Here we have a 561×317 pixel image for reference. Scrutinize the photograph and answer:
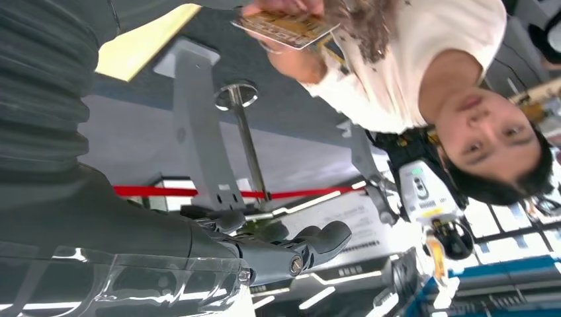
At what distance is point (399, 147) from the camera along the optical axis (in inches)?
66.59

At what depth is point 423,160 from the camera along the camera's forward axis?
158.5 centimetres

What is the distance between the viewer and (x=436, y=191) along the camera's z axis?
1544mm
